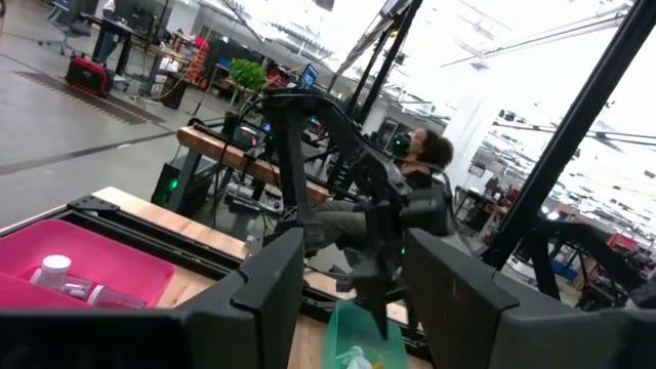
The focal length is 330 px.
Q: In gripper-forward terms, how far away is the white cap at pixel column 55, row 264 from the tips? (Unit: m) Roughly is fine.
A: 0.24 metres.
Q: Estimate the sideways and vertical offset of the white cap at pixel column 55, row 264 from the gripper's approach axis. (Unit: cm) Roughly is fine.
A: Left: 34 centimetres and down: 16 centimetres.
